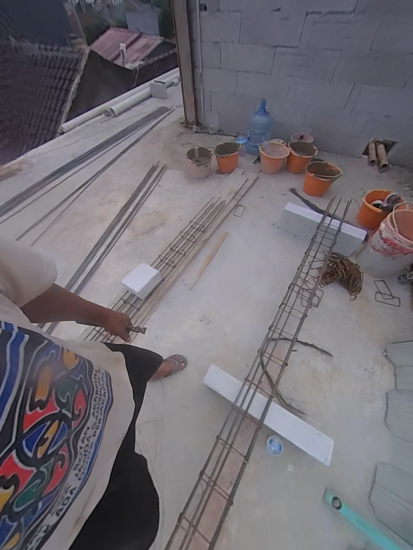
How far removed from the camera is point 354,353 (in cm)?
128.2

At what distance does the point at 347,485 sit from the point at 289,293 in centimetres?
99.9

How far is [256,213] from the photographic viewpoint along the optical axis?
6.862 ft

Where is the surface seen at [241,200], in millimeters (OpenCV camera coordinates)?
(383, -827, 2161)

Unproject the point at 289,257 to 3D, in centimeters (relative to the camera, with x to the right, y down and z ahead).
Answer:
(73.8, -15.6, 172.9)

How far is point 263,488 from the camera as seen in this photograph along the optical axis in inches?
38.64

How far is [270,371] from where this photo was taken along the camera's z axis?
1171 millimetres

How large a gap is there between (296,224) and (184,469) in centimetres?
193.1

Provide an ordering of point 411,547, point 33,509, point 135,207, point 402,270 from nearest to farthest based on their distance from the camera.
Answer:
point 33,509, point 411,547, point 402,270, point 135,207

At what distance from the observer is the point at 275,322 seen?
1.16 meters

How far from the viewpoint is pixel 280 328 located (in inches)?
45.69

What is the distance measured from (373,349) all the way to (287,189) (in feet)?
5.96

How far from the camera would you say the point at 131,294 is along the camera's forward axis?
1.48m

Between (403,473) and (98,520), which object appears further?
(403,473)

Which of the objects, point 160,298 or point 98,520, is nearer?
point 98,520

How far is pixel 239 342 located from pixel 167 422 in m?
0.63

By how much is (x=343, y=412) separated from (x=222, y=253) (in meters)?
1.39

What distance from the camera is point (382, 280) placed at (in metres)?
1.58

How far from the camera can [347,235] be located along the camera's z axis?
1.54 meters

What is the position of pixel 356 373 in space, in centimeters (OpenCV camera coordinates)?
(91.6, 60.2, 119.1)

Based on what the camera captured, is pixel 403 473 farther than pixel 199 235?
No

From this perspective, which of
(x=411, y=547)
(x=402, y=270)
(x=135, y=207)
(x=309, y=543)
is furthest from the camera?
(x=135, y=207)

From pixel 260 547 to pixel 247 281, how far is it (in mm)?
1425
